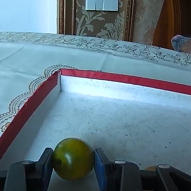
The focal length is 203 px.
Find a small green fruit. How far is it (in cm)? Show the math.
Location: (73, 158)
Opposite edges: (71, 181), (76, 138)
Apparent span = √((76 - 71)² + (181 - 138)²) = 43 px
Real span ≈ 3.1 cm
Distance = focal length · real span / apparent span = 203 · 3.1 / 43 = 14.6 cm
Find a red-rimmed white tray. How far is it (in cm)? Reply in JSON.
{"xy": [156, 84], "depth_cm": 25.7}
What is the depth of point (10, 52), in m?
0.445
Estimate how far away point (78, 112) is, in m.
0.248
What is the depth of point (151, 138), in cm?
21.1
